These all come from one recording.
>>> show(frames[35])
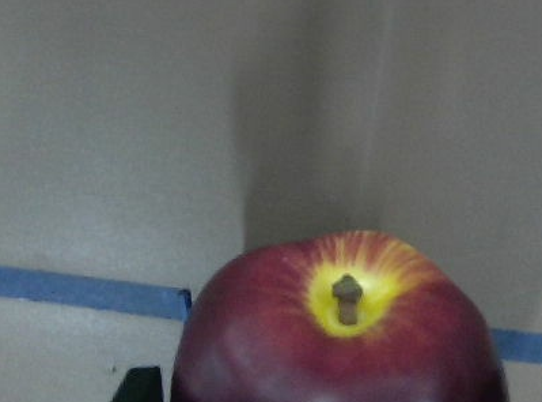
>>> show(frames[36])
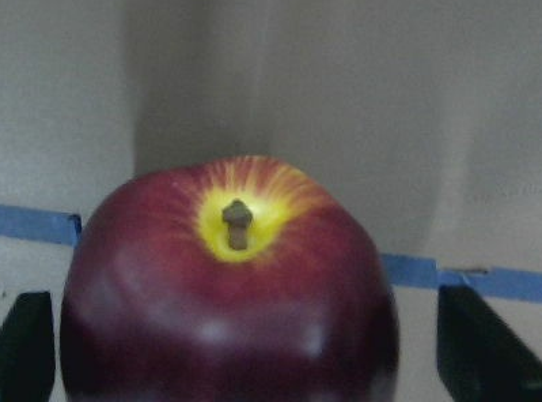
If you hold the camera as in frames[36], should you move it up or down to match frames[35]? Up.
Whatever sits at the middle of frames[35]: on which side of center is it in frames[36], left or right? Left.
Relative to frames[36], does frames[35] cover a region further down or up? Up.
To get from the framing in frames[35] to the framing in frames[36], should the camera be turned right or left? Right.
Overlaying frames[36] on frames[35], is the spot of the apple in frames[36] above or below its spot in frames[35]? Above.
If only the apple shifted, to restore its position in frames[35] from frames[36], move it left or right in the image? Right.
